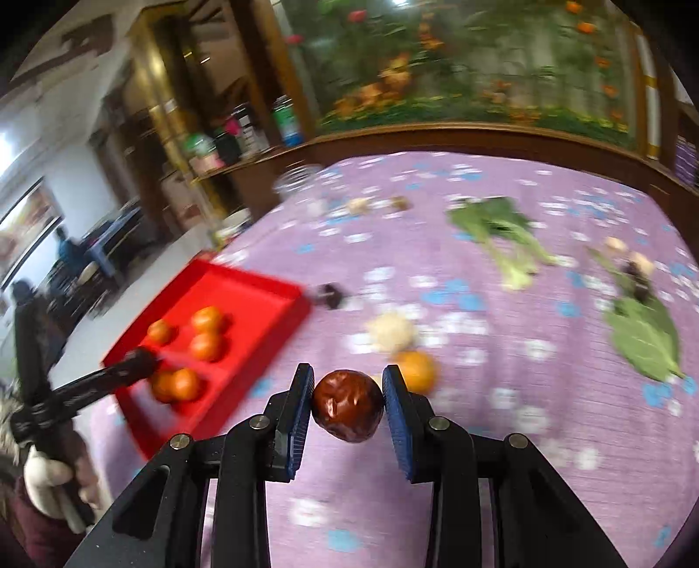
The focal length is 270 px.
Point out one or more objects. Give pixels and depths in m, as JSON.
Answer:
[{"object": "tabletop", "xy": [510, 411], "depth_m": 0.156}]

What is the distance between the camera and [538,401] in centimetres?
15.2

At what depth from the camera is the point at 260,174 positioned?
4.699 ft

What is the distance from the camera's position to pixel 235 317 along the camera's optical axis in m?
0.306

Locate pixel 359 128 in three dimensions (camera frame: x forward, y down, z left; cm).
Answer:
(118.6, -89.6, -7.0)

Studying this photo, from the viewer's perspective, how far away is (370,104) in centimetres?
107.1

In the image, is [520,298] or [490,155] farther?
[490,155]

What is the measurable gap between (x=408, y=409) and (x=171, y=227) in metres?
3.955

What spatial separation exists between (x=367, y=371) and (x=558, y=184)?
50.3cm

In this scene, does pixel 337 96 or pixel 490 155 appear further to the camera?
pixel 337 96

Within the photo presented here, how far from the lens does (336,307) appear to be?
0.280 metres

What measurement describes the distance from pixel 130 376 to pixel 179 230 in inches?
149.03

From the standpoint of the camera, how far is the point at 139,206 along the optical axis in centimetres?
277.8

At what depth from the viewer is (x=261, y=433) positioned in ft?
0.235

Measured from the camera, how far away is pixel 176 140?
1.564m

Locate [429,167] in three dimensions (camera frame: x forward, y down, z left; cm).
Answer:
(50.4, -28.7, -17.9)

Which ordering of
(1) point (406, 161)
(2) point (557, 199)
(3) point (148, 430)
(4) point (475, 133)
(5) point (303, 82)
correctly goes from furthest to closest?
1. (5) point (303, 82)
2. (4) point (475, 133)
3. (1) point (406, 161)
4. (2) point (557, 199)
5. (3) point (148, 430)

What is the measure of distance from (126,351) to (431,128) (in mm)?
1309
